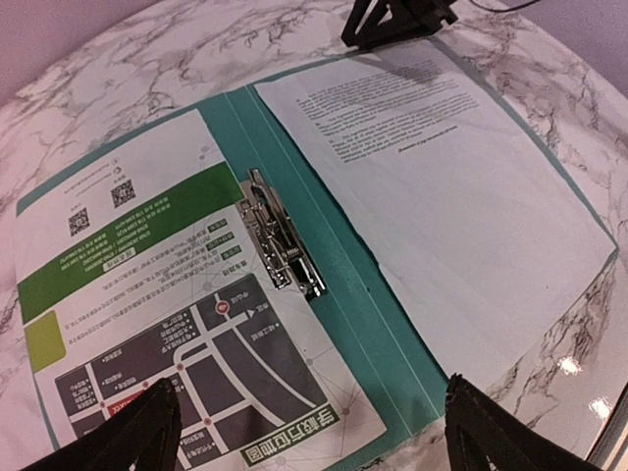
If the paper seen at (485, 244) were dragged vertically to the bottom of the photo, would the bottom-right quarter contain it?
yes

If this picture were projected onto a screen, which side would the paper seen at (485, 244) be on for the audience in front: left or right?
right

